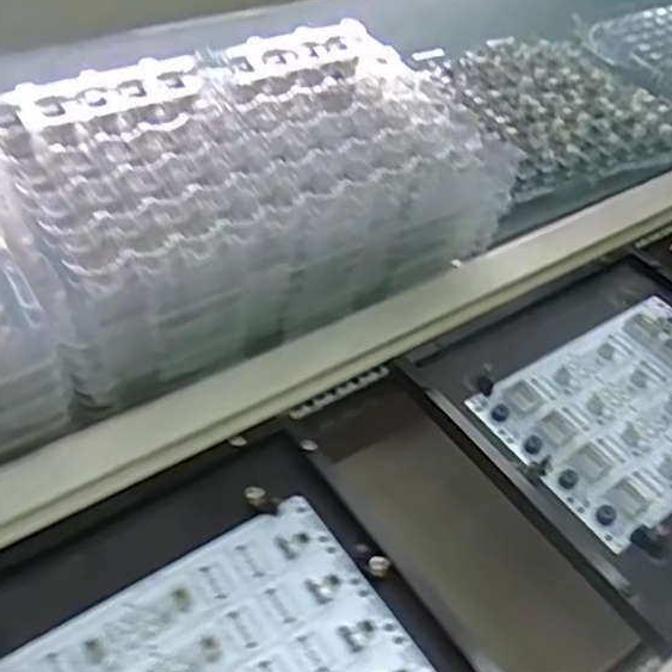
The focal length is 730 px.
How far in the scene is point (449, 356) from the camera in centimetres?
52.7

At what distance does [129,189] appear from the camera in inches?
18.29

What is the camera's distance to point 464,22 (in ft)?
3.260

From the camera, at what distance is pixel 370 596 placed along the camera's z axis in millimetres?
390

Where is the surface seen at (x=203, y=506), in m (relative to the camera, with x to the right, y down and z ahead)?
(-0.076, 0.098, 0.415)

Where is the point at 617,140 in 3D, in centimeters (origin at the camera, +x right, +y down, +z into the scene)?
(27.3, -19.0, 71.7)

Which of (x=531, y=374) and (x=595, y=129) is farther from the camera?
(x=595, y=129)

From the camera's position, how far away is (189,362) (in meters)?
0.452

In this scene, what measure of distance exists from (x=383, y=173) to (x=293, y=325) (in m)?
0.118

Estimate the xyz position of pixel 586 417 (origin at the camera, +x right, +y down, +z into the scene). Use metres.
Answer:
(0.170, 0.055, 0.495)

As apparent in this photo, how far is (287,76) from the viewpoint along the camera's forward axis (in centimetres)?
57.7

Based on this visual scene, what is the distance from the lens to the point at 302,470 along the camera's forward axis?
1.425 ft

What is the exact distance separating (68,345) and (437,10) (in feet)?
2.690

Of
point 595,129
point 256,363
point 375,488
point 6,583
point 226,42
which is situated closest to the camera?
point 6,583

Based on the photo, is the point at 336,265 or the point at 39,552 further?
the point at 336,265

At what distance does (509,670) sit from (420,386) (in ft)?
0.611

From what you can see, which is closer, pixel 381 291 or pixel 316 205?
pixel 316 205

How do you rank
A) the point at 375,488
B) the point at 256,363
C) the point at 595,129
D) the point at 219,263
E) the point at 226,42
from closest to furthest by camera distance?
the point at 219,263, the point at 256,363, the point at 375,488, the point at 595,129, the point at 226,42

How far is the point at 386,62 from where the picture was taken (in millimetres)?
593

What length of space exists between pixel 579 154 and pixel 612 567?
0.419 m

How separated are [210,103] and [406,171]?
0.155 meters

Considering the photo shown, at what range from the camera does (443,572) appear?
52.1 centimetres

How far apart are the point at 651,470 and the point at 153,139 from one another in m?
0.399
